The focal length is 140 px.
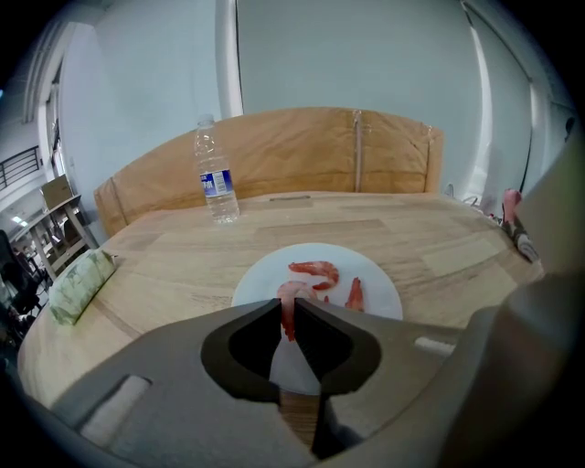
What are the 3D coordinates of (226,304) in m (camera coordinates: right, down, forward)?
(-0.070, 0.077, 0.129)

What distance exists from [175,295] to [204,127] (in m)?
0.292

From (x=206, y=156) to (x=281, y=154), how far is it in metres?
0.246

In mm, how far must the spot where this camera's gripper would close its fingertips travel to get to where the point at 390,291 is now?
89

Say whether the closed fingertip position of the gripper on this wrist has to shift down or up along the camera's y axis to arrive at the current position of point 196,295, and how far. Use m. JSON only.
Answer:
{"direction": "down", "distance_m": 0.023}

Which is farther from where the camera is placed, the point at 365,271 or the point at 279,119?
the point at 279,119

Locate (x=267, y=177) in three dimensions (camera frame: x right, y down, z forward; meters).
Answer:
(-0.081, -0.183, 0.439)

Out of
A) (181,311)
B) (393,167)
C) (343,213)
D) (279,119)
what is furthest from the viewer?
(393,167)

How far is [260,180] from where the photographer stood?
0.443 m

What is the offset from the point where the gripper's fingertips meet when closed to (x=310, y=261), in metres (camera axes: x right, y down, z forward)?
(0.014, -0.018, 0.053)

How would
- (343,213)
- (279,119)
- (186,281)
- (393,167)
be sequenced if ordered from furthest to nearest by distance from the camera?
(393,167) → (279,119) → (343,213) → (186,281)

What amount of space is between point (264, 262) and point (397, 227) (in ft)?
0.795

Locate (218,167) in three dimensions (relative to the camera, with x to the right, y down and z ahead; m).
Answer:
(-0.143, -0.128, 0.238)

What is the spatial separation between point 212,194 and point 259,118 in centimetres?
29.8

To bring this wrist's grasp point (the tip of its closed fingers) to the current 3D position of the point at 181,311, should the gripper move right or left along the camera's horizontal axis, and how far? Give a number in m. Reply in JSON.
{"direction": "left", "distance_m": 0.133}

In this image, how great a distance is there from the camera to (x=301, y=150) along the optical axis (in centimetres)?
39.6

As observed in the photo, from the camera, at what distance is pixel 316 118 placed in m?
0.346

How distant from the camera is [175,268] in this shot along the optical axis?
17.8cm

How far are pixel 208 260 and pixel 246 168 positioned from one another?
347 millimetres

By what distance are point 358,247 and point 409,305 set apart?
4.02 inches

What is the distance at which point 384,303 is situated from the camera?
104 mm

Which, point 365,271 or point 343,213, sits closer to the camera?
point 365,271

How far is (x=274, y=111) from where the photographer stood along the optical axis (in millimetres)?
339

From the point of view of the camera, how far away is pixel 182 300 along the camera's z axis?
0.430ft

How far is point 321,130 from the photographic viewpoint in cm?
36.3

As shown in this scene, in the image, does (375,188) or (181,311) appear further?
(375,188)

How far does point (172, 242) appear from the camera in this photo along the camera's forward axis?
0.244m
